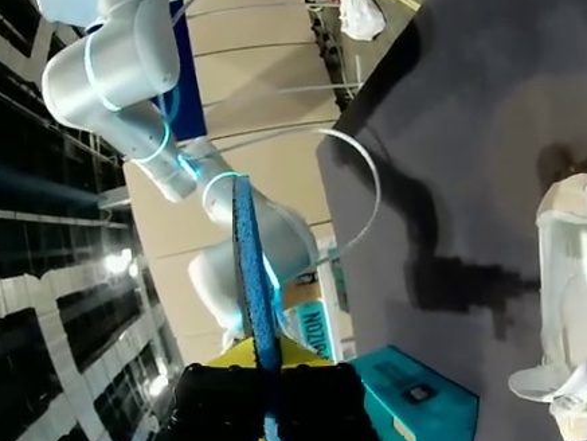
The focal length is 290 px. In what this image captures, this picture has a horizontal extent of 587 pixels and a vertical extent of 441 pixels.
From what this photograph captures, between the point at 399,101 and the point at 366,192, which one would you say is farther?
the point at 366,192

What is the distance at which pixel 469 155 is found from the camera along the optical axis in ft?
1.128

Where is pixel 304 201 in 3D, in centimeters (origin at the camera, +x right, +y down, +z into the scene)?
(8.6, -15.5, 225.8)

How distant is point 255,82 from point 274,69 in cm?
21.4

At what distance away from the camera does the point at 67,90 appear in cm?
23.8

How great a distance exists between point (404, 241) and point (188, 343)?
222.8 centimetres

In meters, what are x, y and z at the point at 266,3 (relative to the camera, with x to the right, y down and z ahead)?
(-0.208, -2.045, 2.096)

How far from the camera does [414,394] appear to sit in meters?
0.434

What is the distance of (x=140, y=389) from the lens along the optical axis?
595.0cm

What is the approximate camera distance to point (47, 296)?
364.9 cm

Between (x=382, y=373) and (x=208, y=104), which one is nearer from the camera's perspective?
(x=382, y=373)

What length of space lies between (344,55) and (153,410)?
30.287 ft

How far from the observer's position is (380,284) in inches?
28.20

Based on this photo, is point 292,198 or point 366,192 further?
point 292,198

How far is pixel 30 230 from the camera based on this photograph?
351.1cm

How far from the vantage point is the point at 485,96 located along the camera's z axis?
0.922ft

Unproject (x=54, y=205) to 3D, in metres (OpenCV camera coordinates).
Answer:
(-4.922, -0.361, 4.344)

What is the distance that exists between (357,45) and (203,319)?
251.2cm

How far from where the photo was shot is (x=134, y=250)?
669.2cm

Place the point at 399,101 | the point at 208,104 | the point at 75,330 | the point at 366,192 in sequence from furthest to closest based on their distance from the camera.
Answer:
the point at 75,330 > the point at 208,104 > the point at 366,192 > the point at 399,101

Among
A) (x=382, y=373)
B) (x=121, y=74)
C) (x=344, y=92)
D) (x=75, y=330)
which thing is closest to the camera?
(x=121, y=74)

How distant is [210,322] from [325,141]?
1887mm

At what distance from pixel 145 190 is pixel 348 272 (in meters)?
1.702
